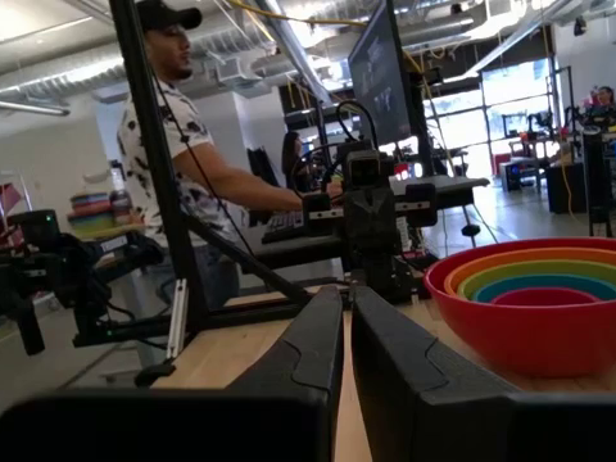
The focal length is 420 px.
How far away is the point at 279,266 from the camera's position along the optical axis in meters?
1.10

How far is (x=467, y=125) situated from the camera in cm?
456.3

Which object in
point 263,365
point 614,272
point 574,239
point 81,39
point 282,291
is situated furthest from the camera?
point 81,39

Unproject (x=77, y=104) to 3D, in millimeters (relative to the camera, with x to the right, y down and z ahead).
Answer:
(-2050, -1125, 3665)

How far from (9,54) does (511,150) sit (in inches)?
190.89

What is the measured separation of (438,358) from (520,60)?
5.17m

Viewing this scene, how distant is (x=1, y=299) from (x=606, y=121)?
13.349 feet

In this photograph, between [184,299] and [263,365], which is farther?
[184,299]

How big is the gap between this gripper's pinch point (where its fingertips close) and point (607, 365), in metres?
0.42

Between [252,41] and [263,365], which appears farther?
[252,41]

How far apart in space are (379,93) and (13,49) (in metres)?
3.63

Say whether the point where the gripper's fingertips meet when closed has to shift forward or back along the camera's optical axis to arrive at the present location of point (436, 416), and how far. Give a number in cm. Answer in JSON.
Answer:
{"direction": "back", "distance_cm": 5.3}

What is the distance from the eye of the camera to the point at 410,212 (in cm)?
61.2

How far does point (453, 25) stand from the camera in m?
3.53

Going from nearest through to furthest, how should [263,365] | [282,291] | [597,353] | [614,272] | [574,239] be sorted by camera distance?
1. [263,365]
2. [597,353]
3. [614,272]
4. [574,239]
5. [282,291]

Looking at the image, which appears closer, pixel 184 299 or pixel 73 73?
pixel 184 299

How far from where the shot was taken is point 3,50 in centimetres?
336.8

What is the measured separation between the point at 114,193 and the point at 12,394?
133.5cm

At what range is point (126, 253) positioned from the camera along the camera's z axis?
3.220 feet

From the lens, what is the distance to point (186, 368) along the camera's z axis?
0.63 m

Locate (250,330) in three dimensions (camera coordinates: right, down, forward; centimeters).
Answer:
(-10.3, 17.9, 75.1)

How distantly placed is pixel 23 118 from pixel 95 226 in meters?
2.38

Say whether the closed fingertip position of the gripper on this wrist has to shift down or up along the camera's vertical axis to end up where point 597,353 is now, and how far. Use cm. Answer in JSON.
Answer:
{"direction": "down", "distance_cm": 9.6}

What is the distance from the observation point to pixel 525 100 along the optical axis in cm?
441.0

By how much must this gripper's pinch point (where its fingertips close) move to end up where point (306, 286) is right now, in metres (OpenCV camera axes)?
(-0.014, 0.104, 0.811)

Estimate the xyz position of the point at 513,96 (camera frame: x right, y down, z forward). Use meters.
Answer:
(2.175, -1.416, 4.413)

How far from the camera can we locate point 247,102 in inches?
198.46
